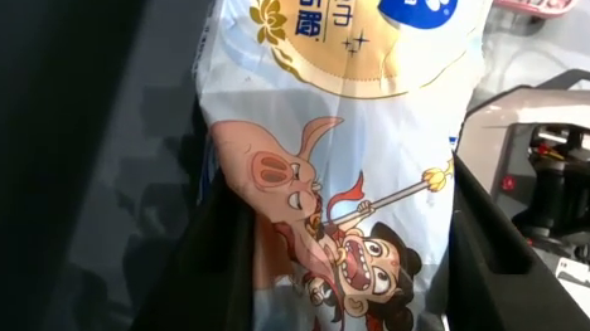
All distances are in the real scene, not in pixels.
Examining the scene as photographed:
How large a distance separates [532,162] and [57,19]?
2.842 ft

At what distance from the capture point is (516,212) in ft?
2.727

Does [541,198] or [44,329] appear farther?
[541,198]

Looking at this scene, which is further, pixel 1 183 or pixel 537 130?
pixel 537 130

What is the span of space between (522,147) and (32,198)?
0.865 metres

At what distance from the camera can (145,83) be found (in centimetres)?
21.6

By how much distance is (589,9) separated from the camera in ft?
3.434

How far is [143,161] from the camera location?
210mm

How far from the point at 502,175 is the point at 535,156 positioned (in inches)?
3.18

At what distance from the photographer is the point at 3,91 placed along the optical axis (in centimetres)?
21.9

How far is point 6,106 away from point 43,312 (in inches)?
4.18

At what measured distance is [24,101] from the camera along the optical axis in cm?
21.9

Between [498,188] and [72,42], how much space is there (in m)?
0.808

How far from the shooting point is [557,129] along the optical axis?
2.783 ft

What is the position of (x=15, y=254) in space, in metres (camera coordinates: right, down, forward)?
(-0.139, 0.044, 0.211)

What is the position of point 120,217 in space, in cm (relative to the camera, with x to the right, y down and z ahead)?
(-8.6, 2.5, 20.7)

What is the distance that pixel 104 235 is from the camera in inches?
8.16

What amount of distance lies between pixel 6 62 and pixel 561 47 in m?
1.173

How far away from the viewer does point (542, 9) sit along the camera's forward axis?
3.316 ft

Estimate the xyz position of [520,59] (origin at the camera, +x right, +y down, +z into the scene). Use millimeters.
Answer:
(560, -265, 1039)
